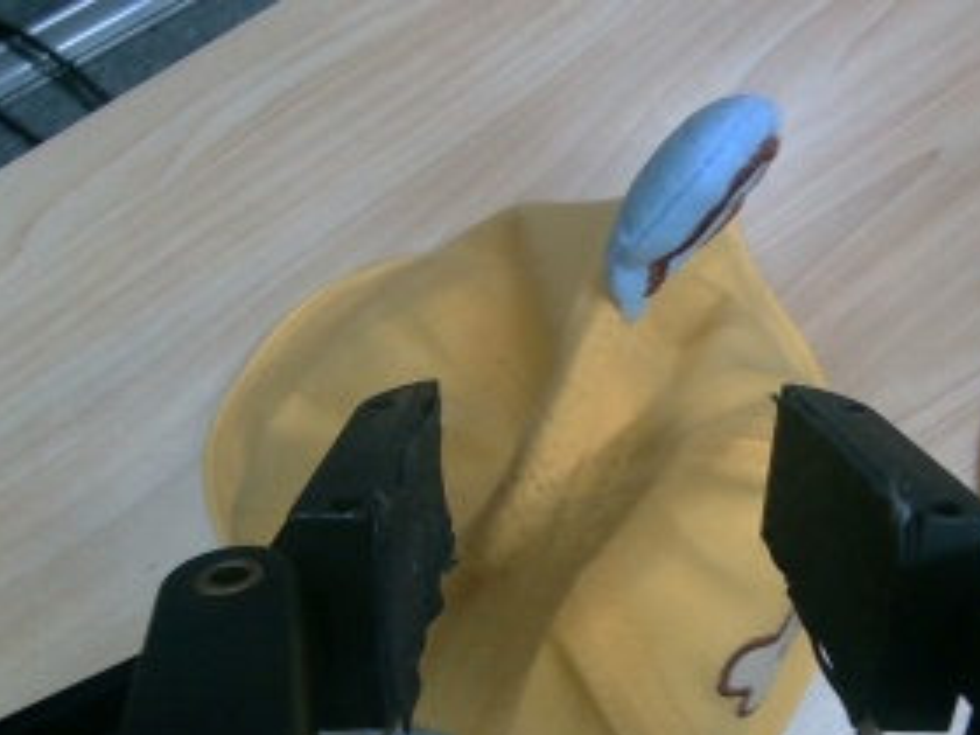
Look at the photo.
Camera directions only: what left/right, up/down and forward/back move takes the yellow cloth near (614, 586) to the light blue ear near (701, 173)? Use centimetres. Positive means left and down and forward.

(-1, -7, -3)

If the gripper fingers can only open to 4 cm, is the light blue ear narrow enough to fit between them?

yes

